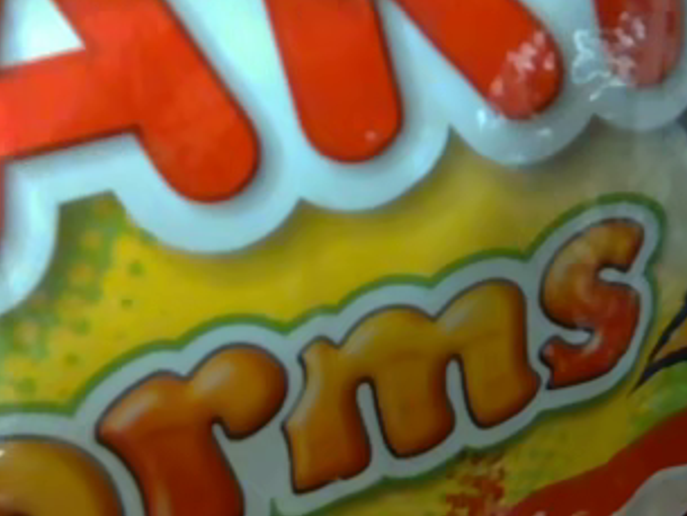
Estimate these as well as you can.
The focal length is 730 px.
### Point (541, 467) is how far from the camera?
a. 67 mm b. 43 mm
a

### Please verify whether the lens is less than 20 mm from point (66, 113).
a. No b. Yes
a

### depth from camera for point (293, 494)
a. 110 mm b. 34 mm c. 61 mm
c

